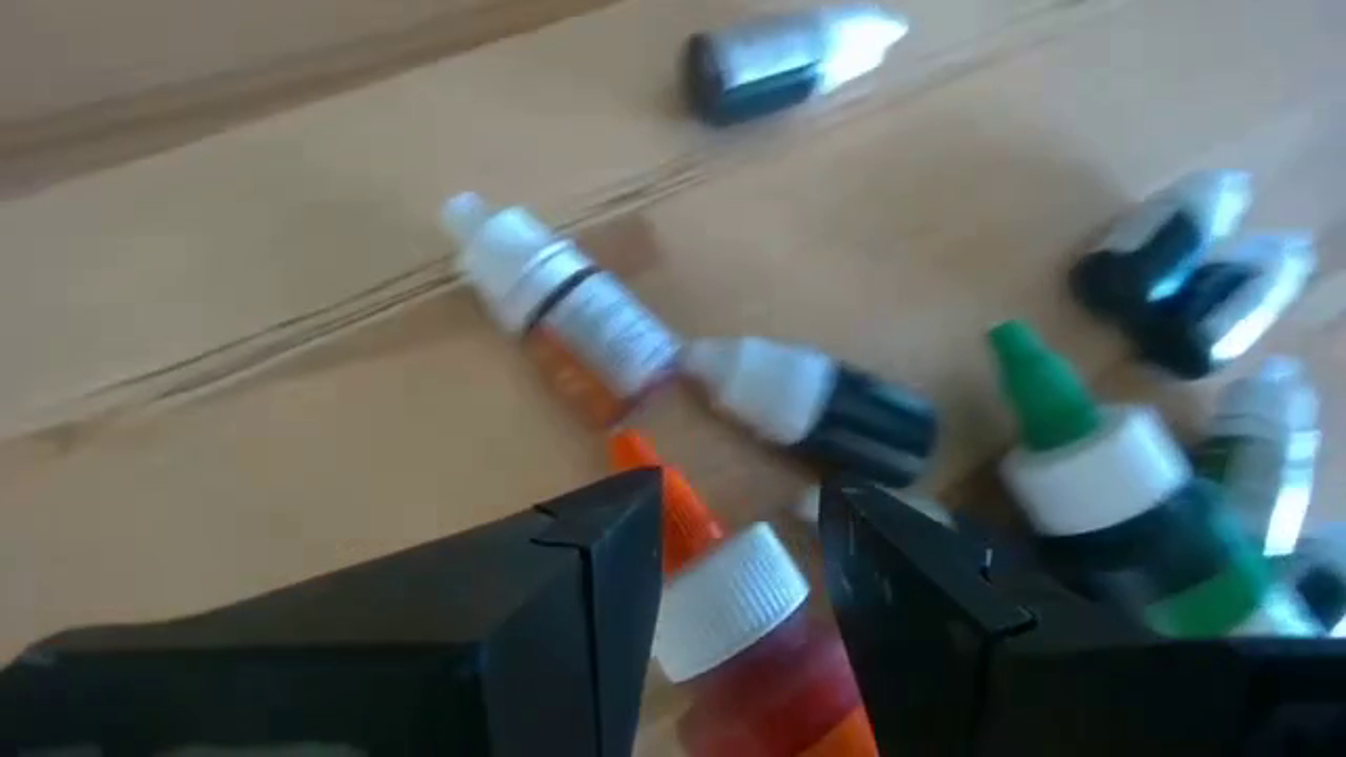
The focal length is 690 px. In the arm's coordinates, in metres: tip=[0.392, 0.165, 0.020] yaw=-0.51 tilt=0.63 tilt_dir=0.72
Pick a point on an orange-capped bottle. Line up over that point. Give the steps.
Orange-capped bottle: at (726, 600)
Where the gripper would land: (711, 507)
Gap right in the image ≈ -0.004 m
Gap up in the image ≈ -0.016 m
Image right, in the arm's axes = (cos(yaw), sin(yaw)) = (cos(-0.51), sin(-0.51)) = (0.873, -0.488)
Image up, in the arm's axes = (-sin(yaw), cos(yaw)) = (0.488, 0.873)
Move = gap right × image right + gap up × image up = -0.004 × (0.873, -0.488) + (-0.016) × (0.488, 0.873) = (-0.011, -0.012) m
Goal = tip + move = (0.392, 0.165) + (-0.011, -0.012) = (0.381, 0.153) m
Distance to move = √((-0.011)² + (-0.012)²) = 0.016 m
Already lined up (within 0.02 m)? 0.016 < 0.02, so yes
